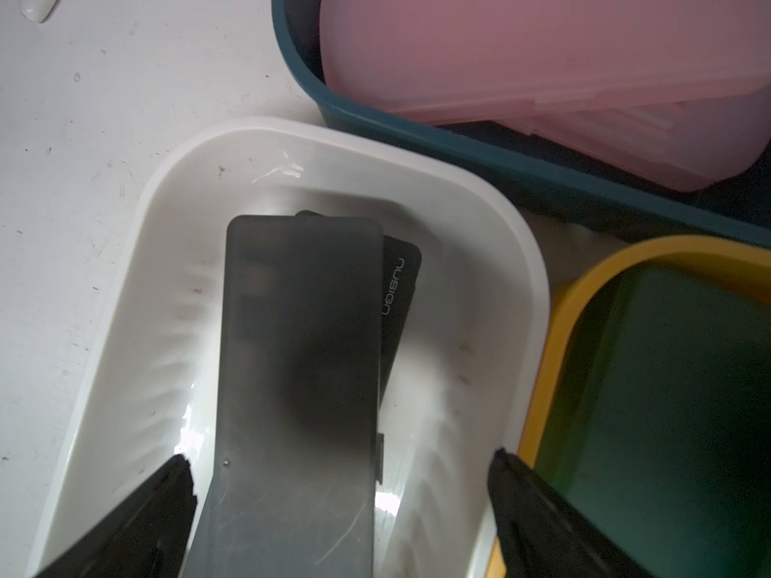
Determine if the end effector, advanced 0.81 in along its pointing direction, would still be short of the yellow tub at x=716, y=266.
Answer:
Yes
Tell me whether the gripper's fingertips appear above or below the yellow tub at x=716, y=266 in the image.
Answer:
The gripper's fingertips appear below the yellow tub at x=716, y=266 in the image.
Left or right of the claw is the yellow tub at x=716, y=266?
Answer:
Measured against the claw, the yellow tub at x=716, y=266 lies right.
